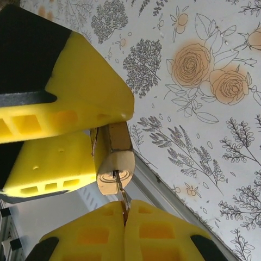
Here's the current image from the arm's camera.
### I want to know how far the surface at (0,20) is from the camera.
The estimated depth of the surface at (0,20) from the camera is 7.9 cm.

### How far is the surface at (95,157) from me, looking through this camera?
From where the picture was taken, the surface at (95,157) is about 9.6 cm away.

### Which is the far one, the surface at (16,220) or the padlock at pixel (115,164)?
Of the surface at (16,220) and the padlock at pixel (115,164), the one farther from the camera is the surface at (16,220).

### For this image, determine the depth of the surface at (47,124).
The surface at (47,124) lies at roughly 7.7 cm from the camera.

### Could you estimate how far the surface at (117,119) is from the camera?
In this image, the depth of the surface at (117,119) is roughly 8.6 cm.

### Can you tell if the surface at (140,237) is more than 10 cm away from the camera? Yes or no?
no

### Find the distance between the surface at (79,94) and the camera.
Along the camera's viewing axis, the surface at (79,94) is 7.1 cm out.

